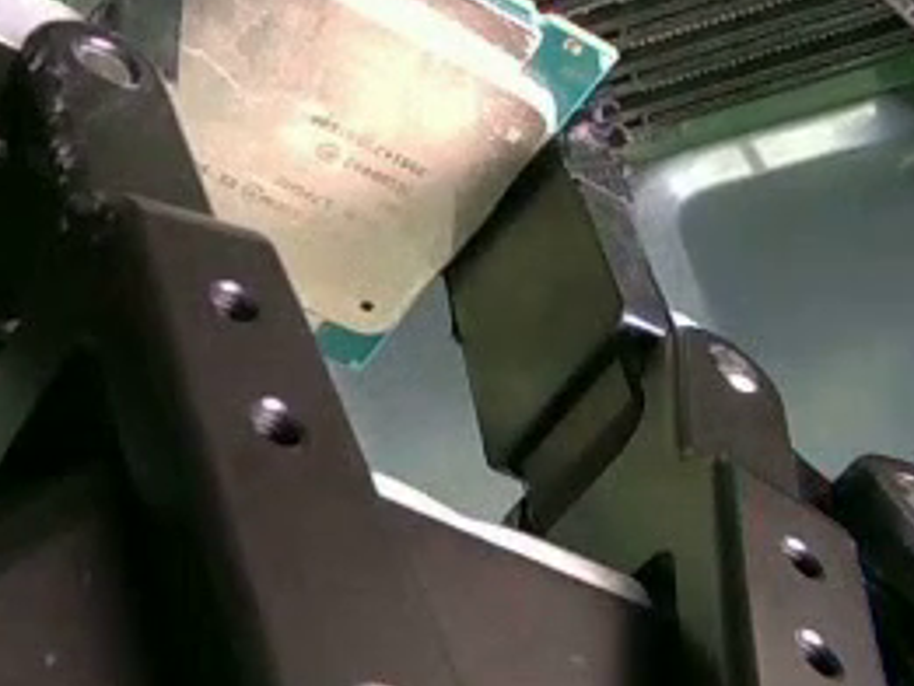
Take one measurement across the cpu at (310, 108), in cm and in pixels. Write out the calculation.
Physical size ≈ 4.0 cm
Edge pixels: (178, 34), (493, 211)
Size in the image = √((493 − 178)² + (211 − 34)²) = 361 px
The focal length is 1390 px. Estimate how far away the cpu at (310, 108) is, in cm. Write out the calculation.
Distance from the camera = focal length × physical size ÷ size in the image = 1390 × 4.0 ÷ 361 = 15.4 cm
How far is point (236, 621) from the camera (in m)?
0.07
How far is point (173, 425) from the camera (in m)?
0.08
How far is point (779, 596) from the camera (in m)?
0.09
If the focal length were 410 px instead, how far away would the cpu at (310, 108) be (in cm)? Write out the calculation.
Distance from the camera = focal length × physical size ÷ size in the image = 410 × 4.0 ÷ 361 = 4.5 cm
